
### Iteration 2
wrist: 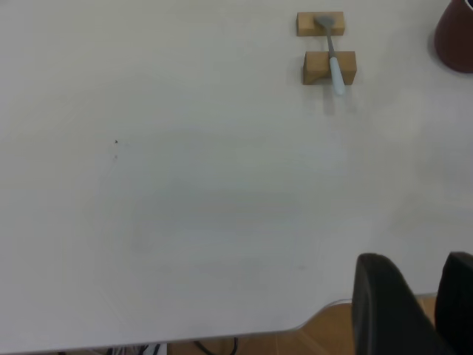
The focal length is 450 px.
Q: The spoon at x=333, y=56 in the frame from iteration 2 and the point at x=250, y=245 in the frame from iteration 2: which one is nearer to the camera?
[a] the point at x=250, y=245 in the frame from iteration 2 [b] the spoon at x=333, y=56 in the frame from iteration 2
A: a

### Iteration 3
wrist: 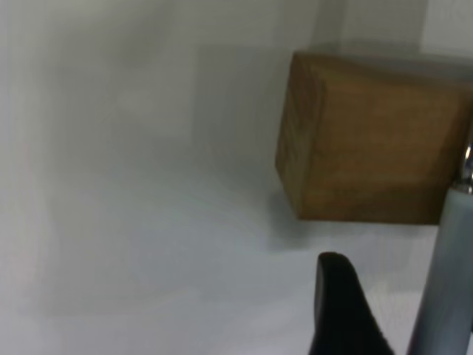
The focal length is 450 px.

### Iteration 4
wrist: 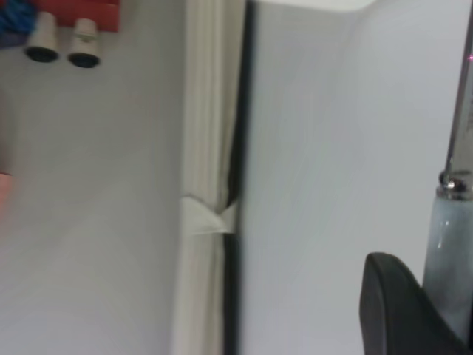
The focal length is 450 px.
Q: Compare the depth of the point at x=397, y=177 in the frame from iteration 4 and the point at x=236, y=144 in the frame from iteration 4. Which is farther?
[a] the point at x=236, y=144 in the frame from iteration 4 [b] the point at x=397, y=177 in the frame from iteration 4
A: a

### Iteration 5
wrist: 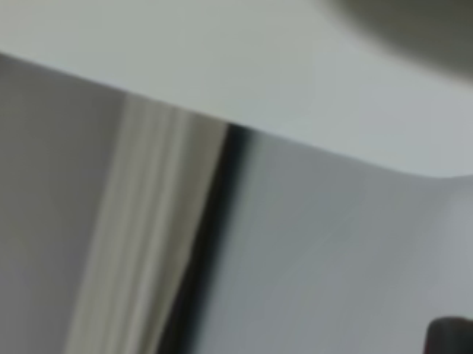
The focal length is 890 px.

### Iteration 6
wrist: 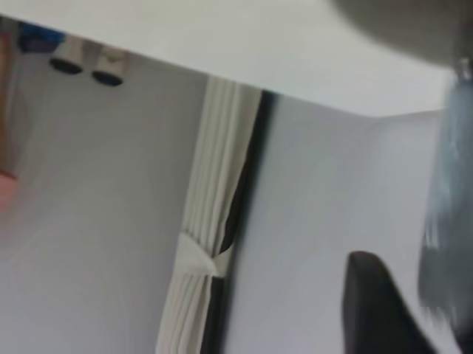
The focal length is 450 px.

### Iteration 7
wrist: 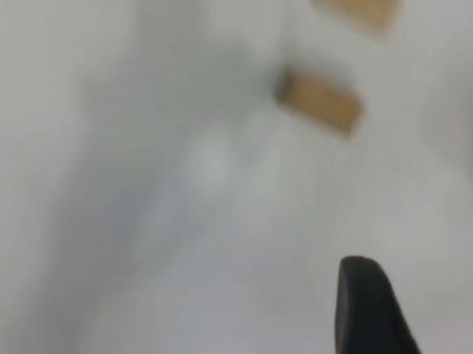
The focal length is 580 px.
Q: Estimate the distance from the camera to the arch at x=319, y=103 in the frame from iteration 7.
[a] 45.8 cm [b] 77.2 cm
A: a
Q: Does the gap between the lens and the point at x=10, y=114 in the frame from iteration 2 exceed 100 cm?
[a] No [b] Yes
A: a
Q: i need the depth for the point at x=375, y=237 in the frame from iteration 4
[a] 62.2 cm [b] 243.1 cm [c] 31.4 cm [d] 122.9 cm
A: a
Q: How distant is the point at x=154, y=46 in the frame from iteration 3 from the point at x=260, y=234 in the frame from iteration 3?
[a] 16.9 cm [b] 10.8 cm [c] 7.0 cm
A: c
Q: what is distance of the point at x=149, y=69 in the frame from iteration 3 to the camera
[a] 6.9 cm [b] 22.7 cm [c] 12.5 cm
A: c
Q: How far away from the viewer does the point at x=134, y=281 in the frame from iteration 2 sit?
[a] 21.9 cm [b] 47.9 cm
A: b
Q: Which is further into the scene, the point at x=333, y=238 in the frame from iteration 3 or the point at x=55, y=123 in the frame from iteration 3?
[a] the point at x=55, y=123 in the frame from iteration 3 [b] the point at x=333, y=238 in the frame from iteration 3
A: b
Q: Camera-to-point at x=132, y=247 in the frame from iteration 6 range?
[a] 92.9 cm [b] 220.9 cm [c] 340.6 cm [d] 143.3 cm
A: d
